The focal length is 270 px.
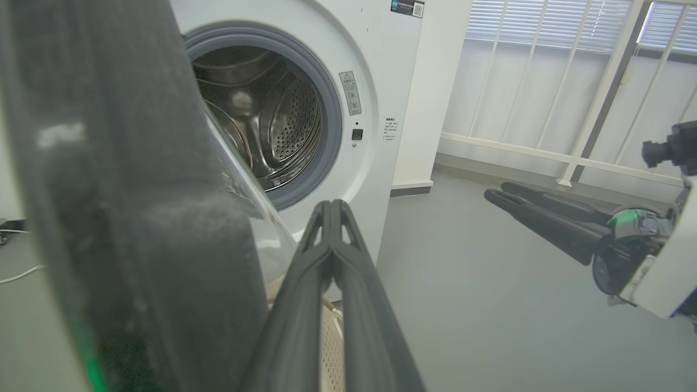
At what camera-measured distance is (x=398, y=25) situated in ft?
1.546

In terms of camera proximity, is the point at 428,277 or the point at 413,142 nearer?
the point at 428,277

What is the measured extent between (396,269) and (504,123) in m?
1.438

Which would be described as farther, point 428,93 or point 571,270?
point 428,93

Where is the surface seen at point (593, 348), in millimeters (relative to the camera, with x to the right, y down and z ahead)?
(661, 414, 717)

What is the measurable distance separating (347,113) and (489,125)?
5.502 feet

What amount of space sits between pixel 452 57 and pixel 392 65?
0.930 meters

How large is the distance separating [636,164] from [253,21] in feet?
7.086

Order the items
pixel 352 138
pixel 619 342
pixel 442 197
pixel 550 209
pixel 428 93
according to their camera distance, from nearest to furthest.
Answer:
pixel 550 209 → pixel 352 138 → pixel 619 342 → pixel 428 93 → pixel 442 197

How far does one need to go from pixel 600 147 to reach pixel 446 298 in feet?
5.157

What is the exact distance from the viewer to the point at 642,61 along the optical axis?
136.2cm

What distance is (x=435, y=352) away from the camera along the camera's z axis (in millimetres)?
674

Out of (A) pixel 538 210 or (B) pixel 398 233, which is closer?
(A) pixel 538 210

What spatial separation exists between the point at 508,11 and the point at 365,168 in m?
1.659

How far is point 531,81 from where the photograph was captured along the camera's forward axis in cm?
163.0

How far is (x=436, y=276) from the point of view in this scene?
91.9 cm

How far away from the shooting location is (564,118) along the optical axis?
1.627 metres

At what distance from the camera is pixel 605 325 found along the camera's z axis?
0.793m

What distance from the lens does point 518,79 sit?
5.453 feet

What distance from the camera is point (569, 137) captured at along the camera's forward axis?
165.4cm

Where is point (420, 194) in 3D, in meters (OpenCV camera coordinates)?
(0.390, -0.011, 1.498)

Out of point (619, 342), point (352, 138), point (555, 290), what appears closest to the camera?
point (352, 138)

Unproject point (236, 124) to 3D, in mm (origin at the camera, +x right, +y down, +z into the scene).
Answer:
(-341, -218, 814)
